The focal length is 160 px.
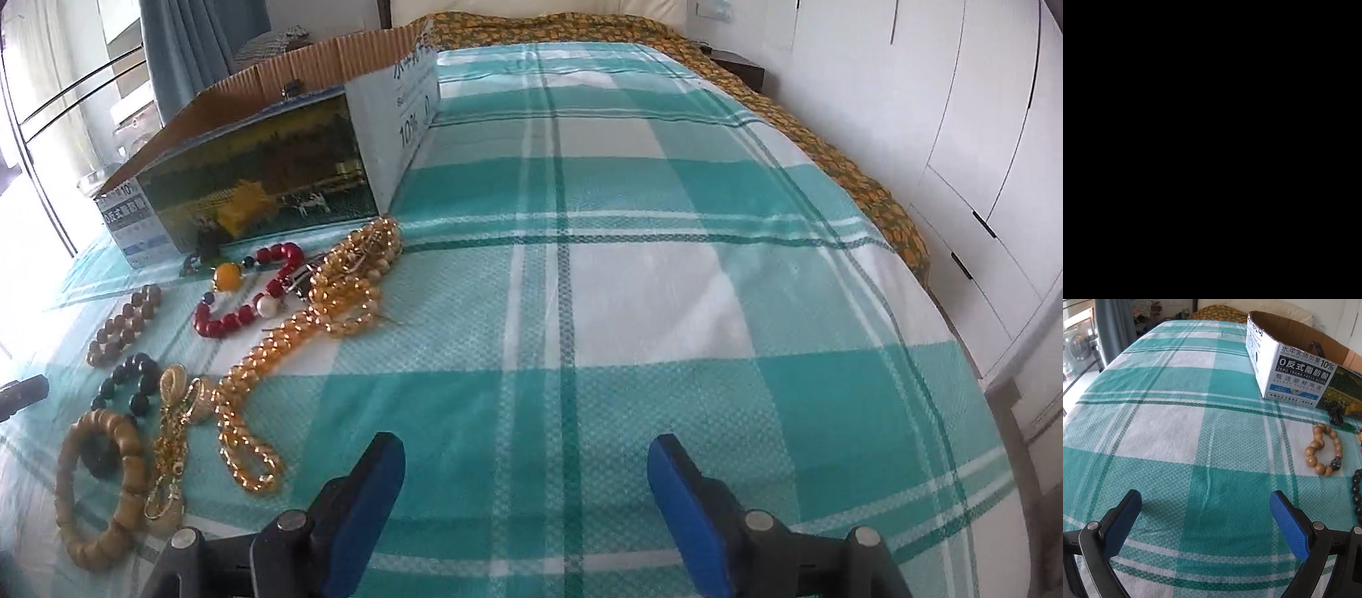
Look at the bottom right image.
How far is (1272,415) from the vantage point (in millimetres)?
180

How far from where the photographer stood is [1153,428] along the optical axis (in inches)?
6.09

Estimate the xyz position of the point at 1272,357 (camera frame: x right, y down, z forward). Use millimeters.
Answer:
(69, -102, 152)

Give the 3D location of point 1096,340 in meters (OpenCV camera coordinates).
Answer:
(-1.137, -1.083, 1.018)

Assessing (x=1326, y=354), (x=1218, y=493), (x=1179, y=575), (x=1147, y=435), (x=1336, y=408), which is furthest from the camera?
(x=1326, y=354)

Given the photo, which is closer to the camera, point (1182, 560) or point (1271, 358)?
point (1182, 560)

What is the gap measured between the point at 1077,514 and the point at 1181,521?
95mm

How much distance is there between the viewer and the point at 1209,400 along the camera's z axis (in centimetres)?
18.7

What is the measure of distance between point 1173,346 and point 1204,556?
36.5 cm

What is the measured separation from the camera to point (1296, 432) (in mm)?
169

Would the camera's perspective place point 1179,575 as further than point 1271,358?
No

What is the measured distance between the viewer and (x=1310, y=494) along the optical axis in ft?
0.41

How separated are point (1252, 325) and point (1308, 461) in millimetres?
205

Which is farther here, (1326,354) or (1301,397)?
(1326,354)

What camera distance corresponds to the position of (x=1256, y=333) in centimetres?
17.6

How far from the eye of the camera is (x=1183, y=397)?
18.6 cm

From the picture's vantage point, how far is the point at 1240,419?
17.2cm

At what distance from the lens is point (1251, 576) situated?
85 millimetres

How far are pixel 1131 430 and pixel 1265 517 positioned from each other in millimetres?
150

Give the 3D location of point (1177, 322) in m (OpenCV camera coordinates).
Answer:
(-0.131, -0.495, 0.480)

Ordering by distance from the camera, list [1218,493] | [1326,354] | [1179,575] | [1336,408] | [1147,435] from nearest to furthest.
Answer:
[1179,575] < [1218,493] < [1147,435] < [1336,408] < [1326,354]

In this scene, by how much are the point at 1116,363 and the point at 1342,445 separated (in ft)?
1.33

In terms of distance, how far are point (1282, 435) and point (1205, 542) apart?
0.425ft
